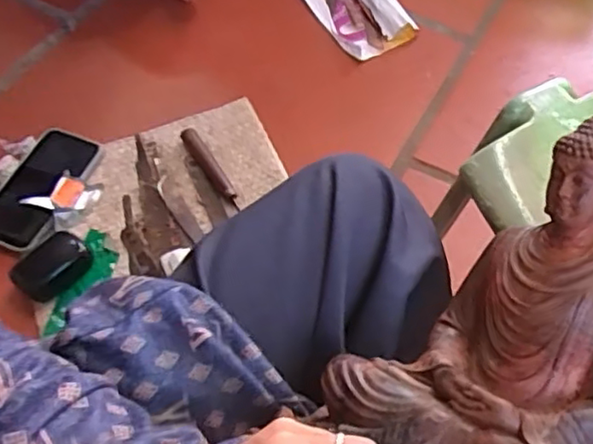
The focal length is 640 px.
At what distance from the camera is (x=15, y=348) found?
385 mm

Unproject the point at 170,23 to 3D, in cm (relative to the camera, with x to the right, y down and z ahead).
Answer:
(-16.8, -27.9, 94.9)

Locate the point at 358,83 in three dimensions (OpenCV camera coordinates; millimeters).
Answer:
(91, -192, 888)

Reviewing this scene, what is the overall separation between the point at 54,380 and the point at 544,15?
850mm

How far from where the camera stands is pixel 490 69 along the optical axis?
874 millimetres

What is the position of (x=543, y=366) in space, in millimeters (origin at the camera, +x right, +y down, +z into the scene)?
(153, 90, 377)

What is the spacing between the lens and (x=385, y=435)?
1.252 feet

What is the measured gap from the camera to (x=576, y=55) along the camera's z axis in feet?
2.888

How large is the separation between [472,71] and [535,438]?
0.639 meters

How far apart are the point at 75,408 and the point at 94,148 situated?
1.715 ft

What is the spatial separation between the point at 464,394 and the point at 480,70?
0.614m

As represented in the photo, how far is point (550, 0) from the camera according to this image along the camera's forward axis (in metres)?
0.939

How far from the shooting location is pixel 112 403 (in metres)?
0.375

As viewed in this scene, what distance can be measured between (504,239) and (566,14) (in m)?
0.659

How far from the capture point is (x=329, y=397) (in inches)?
16.35

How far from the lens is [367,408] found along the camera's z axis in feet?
1.292

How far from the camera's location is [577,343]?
36.8cm
